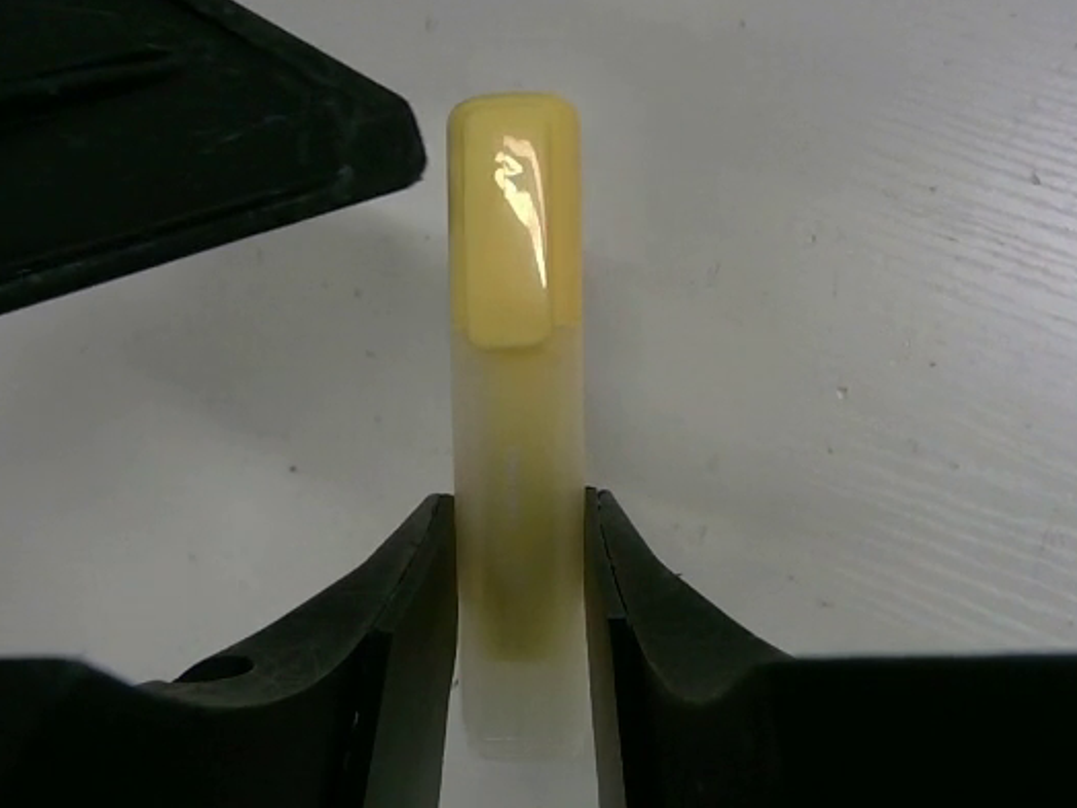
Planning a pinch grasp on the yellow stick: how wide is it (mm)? ~22 mm.
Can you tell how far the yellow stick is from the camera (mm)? ~135 mm.
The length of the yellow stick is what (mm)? ~118 mm.
